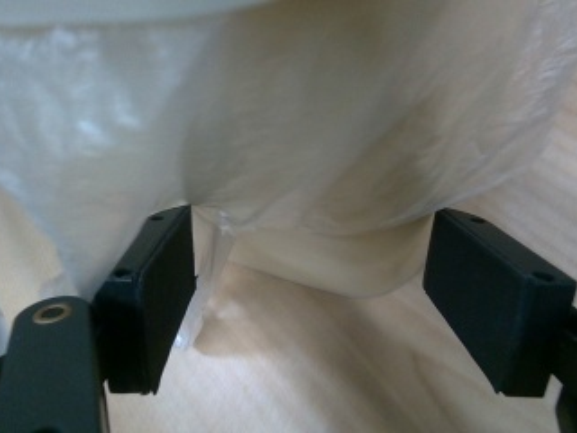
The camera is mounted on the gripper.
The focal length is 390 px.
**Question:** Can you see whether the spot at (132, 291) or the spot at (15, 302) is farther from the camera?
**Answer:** The spot at (15, 302)

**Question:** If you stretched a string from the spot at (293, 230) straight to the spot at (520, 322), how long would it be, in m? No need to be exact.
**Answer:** About 0.10 m

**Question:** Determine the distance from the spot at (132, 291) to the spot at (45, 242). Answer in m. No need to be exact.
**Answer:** About 0.17 m

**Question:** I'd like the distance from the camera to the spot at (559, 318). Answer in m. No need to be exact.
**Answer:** About 0.07 m

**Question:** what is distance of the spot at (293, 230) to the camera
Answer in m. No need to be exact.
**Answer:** About 0.17 m

